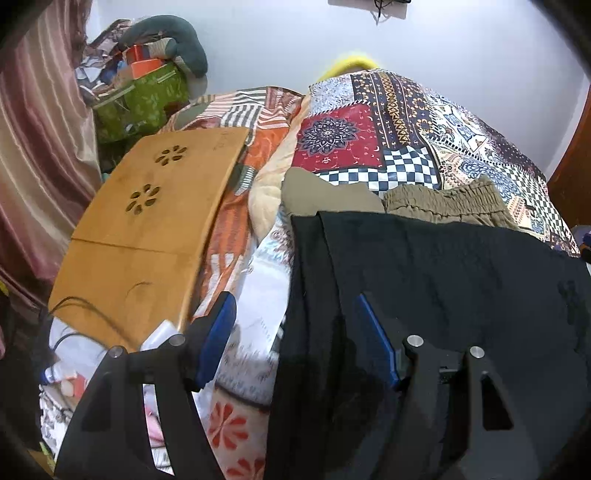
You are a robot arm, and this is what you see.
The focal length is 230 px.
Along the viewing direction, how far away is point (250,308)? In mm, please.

179 mm

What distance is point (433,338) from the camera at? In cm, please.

14.2 cm

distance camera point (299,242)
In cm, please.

20.0 cm

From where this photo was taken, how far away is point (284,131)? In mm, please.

599 mm

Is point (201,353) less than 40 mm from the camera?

no

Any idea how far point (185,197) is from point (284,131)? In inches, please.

14.7 in

